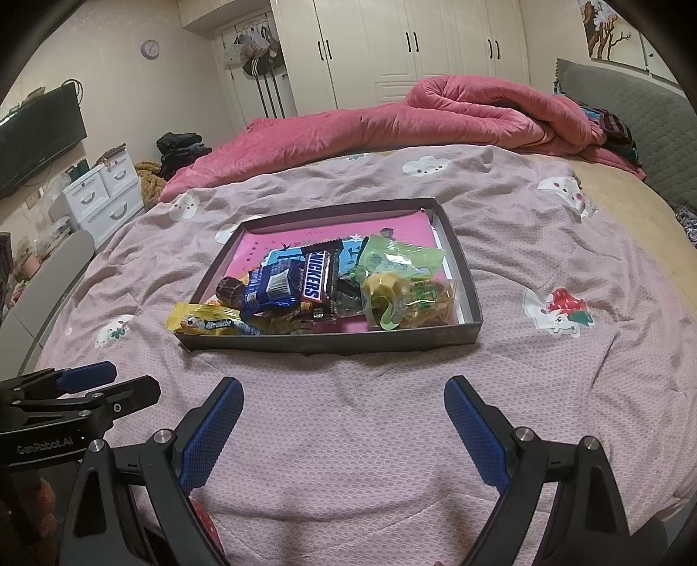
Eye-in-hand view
Input: distance camera the shallow dark box at (331, 344)
Output: 22.1 cm
Input: Depth of point (491, 130) from the viewer?
Output: 57.1 cm
Input: Can you tell if the rolled red quilt at (392, 126) is more than 100 cm away from the camera?
Output: no
